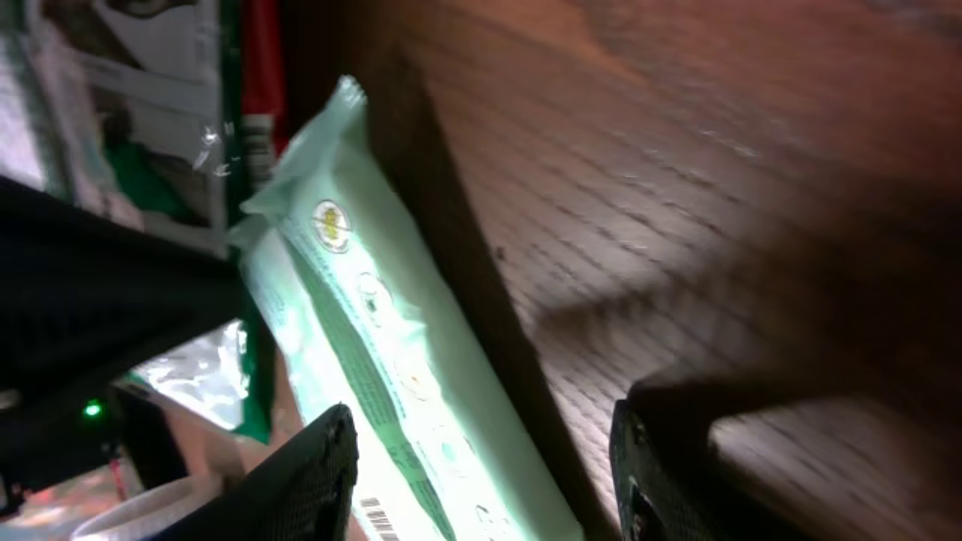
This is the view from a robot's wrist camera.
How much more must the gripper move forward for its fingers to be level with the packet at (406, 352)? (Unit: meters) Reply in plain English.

Approximately 0.019 m.

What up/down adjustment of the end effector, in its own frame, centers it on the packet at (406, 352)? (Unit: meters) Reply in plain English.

Shift 0.009 m up to line up.

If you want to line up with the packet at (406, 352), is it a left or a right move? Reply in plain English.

Left, I think.

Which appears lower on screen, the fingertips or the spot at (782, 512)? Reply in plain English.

The spot at (782, 512) is lower in the image.

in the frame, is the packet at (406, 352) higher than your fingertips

Yes.

